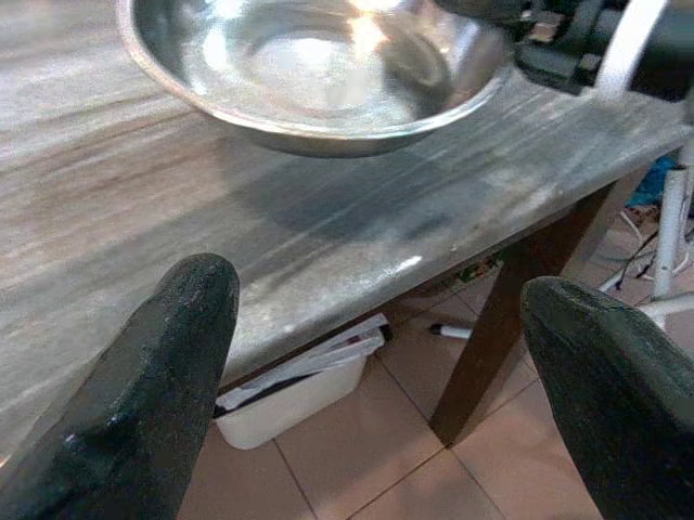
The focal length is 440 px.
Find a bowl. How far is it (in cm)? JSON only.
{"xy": [325, 65], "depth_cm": 23.1}
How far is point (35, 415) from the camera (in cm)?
14.2
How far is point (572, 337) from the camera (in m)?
0.08
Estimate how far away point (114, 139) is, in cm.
23.3
